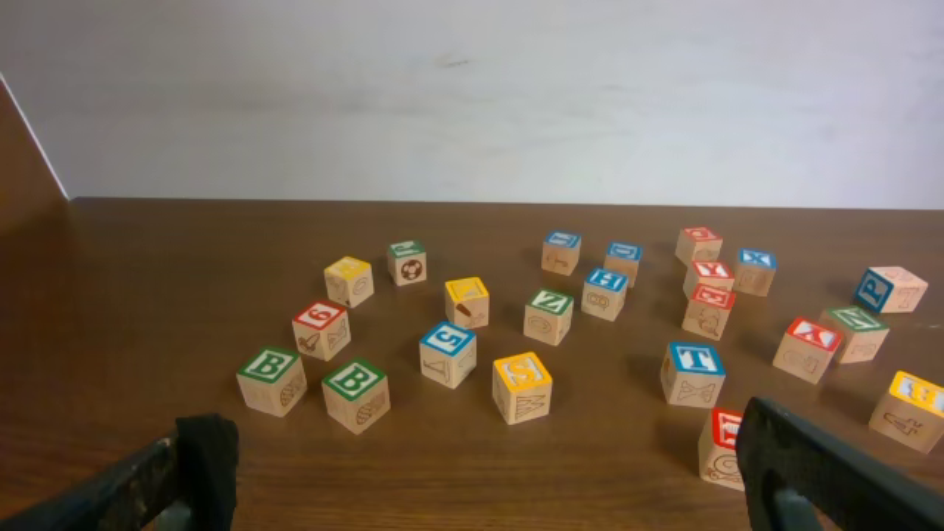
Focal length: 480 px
fingers to the cube located at (356, 388) forward along the gripper's pointing direction - 16.3 cm
the block located at (522, 382) distance from fingertips - 21.3 cm
